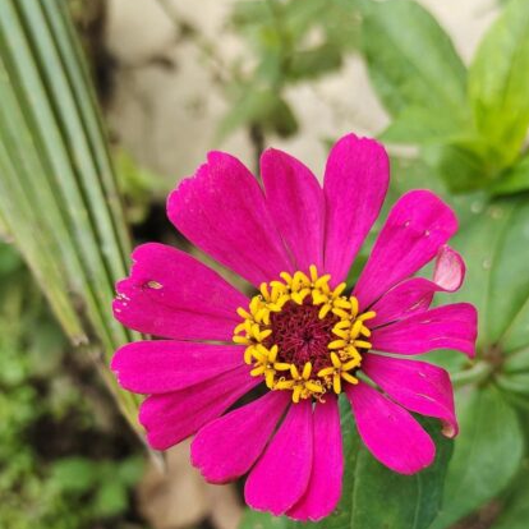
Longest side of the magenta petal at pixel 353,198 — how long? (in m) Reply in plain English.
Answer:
That's around 0.026 meters.
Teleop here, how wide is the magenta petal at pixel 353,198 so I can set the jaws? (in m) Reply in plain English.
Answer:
I'd estimate 0.010 meters.
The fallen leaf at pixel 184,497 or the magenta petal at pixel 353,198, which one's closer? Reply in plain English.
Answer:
The magenta petal is closer to the camera.
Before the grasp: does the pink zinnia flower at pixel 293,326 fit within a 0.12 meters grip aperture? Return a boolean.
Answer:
true
